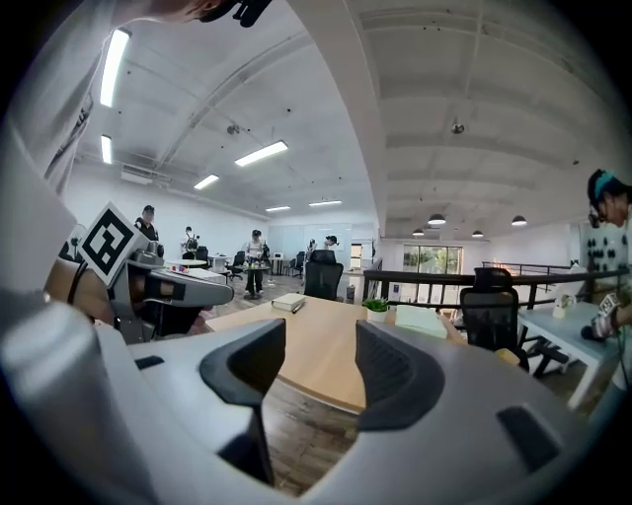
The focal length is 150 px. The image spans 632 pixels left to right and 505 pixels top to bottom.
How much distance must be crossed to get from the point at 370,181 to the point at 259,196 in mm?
5534

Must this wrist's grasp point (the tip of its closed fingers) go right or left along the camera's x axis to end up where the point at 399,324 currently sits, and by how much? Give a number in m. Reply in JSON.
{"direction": "right", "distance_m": 0.372}

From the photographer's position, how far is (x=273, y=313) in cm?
83.9

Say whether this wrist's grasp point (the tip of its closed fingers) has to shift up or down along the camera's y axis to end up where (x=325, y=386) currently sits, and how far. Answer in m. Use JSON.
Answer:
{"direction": "down", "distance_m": 0.342}

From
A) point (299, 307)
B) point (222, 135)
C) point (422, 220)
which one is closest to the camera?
point (299, 307)

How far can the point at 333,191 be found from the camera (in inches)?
218.06

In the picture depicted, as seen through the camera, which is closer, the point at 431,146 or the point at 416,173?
the point at 431,146

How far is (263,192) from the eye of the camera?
5757mm

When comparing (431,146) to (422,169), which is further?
(422,169)

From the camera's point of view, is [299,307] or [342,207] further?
[342,207]

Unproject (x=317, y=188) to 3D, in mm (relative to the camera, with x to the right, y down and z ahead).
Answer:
(-179, -2268, 5424)

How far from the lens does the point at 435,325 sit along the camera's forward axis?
55.2 centimetres

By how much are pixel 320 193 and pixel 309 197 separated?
1.775 feet

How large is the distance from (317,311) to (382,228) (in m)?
4.926

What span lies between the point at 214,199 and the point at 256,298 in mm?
4321

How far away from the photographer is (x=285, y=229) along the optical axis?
6468 millimetres

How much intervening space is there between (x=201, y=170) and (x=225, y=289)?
573.4 centimetres

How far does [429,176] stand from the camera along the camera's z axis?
11.485ft

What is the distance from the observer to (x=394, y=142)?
2718mm

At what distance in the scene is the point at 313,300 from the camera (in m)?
1.150

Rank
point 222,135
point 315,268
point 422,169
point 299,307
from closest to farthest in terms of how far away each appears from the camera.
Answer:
1. point 299,307
2. point 315,268
3. point 222,135
4. point 422,169

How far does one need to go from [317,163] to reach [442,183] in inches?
149.93

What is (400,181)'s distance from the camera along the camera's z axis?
13.151 feet

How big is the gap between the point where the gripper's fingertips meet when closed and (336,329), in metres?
0.691

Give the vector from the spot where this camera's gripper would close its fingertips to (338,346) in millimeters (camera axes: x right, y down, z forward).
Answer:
(73, 355, 439)

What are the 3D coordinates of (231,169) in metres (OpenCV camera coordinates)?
(-2.842, -2.486, 3.907)

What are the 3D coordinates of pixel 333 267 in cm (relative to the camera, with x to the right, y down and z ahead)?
(14.6, 25.7, 192.1)
